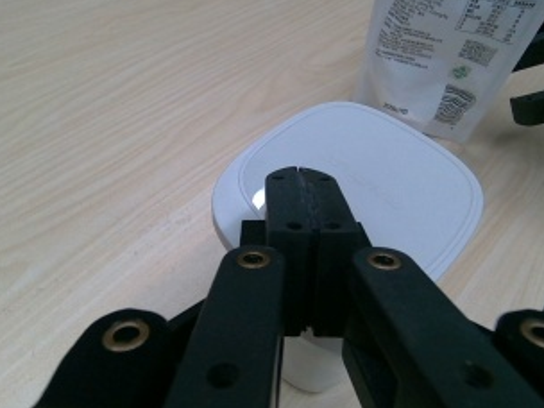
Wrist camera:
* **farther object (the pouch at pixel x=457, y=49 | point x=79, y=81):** Point x=79, y=81
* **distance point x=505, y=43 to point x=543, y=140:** 124 mm
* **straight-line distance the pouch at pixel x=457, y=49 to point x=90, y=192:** 269 mm
